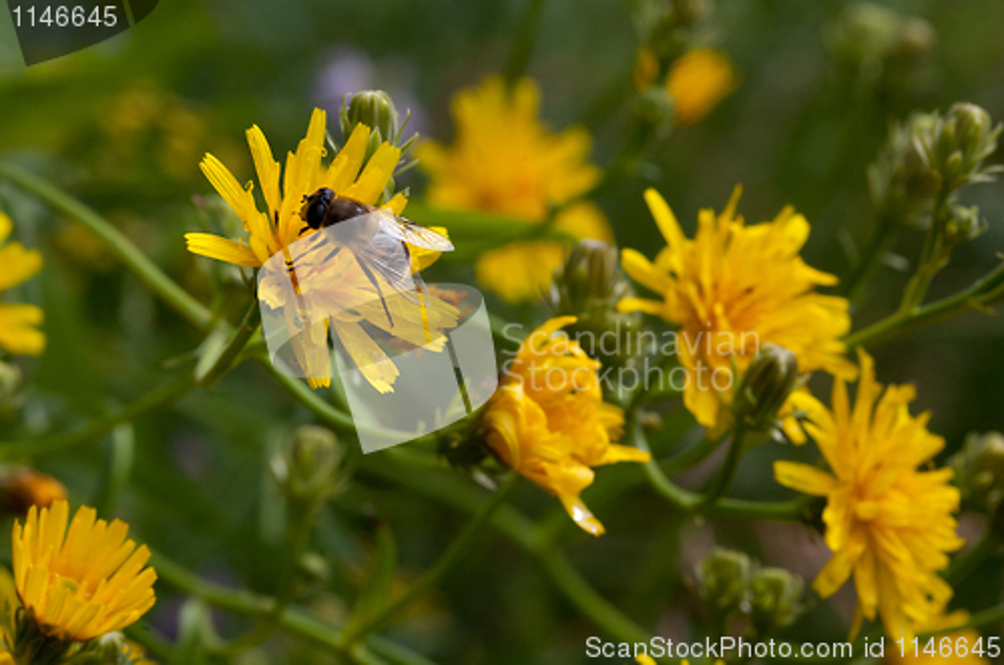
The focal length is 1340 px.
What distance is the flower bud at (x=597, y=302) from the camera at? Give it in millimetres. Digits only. 122
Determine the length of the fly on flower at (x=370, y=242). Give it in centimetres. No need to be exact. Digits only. 1
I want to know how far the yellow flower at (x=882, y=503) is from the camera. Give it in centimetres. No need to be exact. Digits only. 12
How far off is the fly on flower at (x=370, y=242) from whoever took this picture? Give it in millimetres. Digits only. 99
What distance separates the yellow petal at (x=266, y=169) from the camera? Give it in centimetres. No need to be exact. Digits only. 10
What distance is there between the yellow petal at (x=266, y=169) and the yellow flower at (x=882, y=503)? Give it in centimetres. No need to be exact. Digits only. 7
